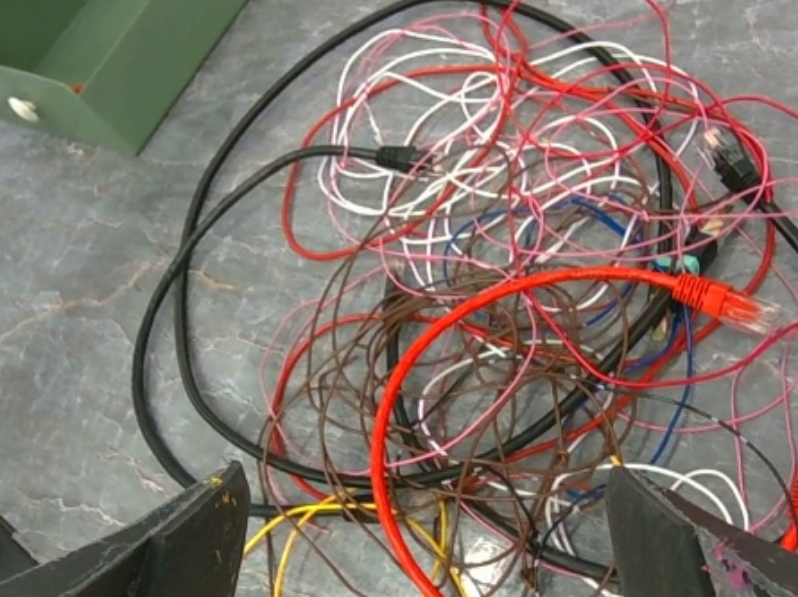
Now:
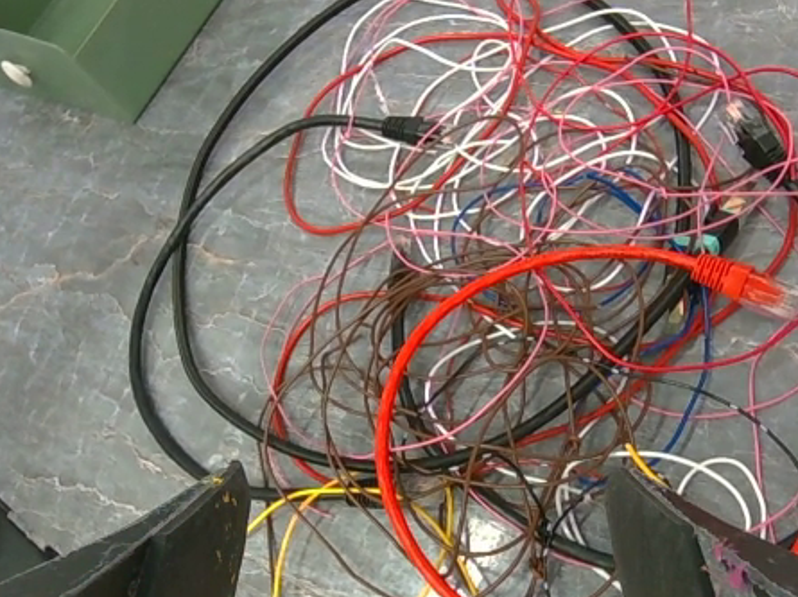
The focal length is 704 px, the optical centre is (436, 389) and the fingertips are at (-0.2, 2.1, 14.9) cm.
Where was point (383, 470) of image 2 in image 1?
[378, 485]
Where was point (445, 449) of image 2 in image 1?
[438, 464]
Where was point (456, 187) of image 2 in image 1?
[447, 213]
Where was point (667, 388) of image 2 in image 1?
[652, 402]
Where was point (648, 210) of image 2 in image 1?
[631, 233]
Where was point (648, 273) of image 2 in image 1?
[632, 293]
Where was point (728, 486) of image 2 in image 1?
[712, 497]
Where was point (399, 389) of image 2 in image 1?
[393, 407]
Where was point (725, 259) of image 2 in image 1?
[705, 278]
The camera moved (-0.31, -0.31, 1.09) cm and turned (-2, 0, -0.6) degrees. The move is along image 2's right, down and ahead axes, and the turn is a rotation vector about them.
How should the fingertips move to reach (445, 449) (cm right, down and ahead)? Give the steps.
Same point in image 1: (438, 464)
Lens distortion: small, but the parallax is too slight for a reliable depth
Depth by eye: about 30.9 cm
Right of the camera = (x - centre x) * depth / focal length = (445 - 436) * 30.9 / 704 = 0.4 cm
Down from the camera = (y - centre y) * depth / focal length = (449 - 389) * 30.9 / 704 = 2.6 cm
From the fingertips = (right, down, depth) - fingertips = (0.4, 2.6, 30.9) - (-0.2, 2.1, 14.9) = (0.6, 0.5, 16.0) cm
Between the fingers? no
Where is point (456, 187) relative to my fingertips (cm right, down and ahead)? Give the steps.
Same point in image 1: (447, 213)
Lens distortion: small
Without the rotation = (447, 213) rotated by (2, 0, 0.6) degrees = (449, 187)
Disparity in x = 449 - 456 = -7 px, too small to triangulate
Depth by eye: about 36.3 cm
Right of the camera = (x - centre x) * depth / focal length = (456 - 436) * 36.3 / 704 = 1.0 cm
Down from the camera = (y - centre y) * depth / focal length = (187 - 389) * 36.3 / 704 = -10.4 cm
From the fingertips = (right, down, depth) - fingertips = (1.0, -10.4, 36.3) - (-0.2, 2.1, 14.9) = (1.2, -12.5, 21.4) cm
Between the fingers? no
